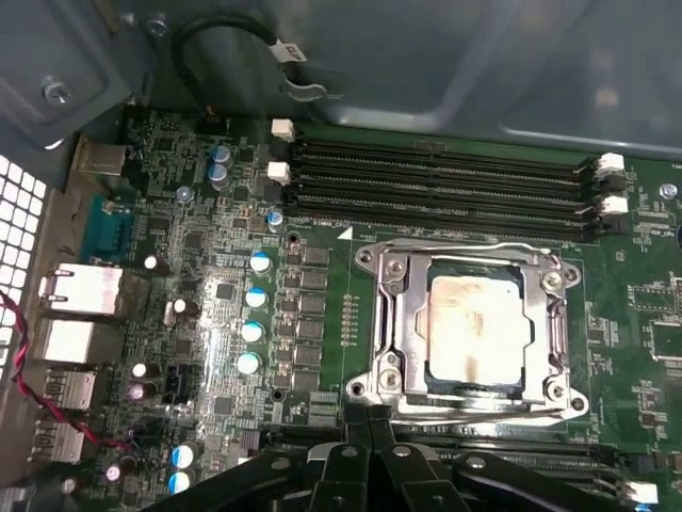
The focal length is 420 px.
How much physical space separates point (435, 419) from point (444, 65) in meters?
0.140

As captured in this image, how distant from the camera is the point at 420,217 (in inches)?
7.48

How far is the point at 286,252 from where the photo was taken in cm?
18.5

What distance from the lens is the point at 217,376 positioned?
0.171 meters

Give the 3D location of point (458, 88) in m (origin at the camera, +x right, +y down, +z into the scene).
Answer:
(0.049, -0.071, 0.173)

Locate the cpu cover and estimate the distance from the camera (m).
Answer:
[409,333], 0.175 m

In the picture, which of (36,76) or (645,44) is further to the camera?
(645,44)

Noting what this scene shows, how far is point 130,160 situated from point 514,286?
16.8cm

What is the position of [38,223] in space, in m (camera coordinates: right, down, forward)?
(-0.102, -0.013, 0.143)

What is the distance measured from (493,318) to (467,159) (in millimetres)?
75

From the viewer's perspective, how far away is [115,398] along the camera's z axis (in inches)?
6.54

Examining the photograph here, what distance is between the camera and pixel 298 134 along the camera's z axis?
0.629ft

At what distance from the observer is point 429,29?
14.4 cm

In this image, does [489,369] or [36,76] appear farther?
[489,369]

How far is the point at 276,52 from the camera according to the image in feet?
0.520

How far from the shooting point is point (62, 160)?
0.152 metres

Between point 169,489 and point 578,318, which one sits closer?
point 169,489
